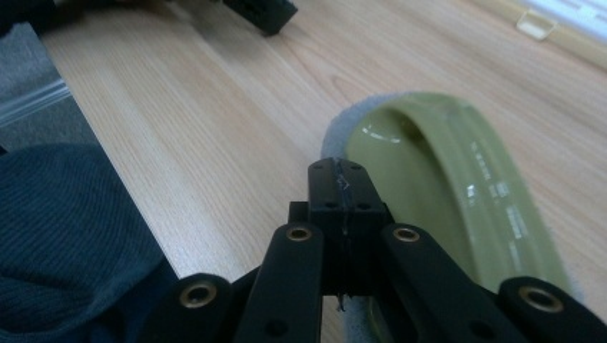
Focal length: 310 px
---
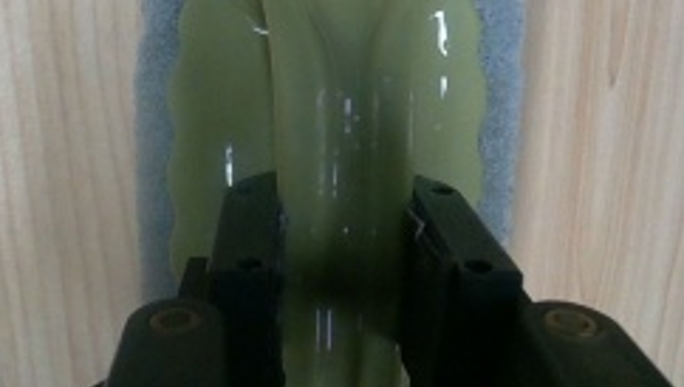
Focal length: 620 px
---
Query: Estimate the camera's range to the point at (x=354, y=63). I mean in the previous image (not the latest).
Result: 188 millimetres
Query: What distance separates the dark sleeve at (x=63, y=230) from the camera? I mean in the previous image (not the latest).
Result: 178 millimetres
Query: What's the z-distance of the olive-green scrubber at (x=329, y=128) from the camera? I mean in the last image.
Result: 92 millimetres
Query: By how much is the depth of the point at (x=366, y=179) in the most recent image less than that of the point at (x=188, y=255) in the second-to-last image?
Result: 41 millimetres
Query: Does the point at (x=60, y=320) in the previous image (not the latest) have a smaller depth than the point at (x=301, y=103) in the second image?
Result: No
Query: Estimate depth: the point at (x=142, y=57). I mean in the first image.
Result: 196 millimetres
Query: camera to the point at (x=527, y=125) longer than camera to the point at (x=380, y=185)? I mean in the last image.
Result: Yes
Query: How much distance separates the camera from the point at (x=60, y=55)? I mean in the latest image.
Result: 155 millimetres
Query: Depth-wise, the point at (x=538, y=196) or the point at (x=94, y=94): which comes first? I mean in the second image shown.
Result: The point at (x=94, y=94)
